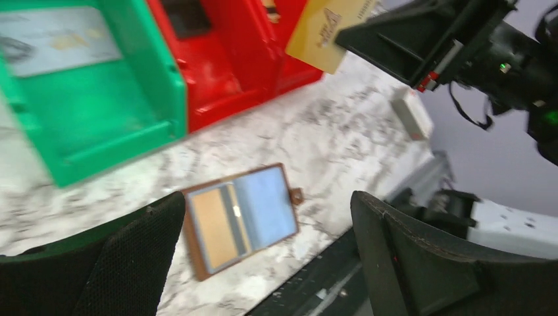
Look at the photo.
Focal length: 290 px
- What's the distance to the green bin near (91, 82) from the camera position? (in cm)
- 28 cm
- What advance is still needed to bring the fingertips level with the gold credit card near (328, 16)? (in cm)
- 18 cm
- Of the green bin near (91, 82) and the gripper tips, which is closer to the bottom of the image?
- The gripper tips
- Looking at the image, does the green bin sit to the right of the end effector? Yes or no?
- No
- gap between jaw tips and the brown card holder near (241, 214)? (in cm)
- 21 cm
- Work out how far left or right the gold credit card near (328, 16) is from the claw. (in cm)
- Right 5 cm
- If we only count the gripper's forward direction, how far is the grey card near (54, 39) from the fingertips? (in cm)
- 17 cm
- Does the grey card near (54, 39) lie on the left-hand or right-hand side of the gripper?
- Left
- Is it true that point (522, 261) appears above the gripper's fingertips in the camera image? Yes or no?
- No
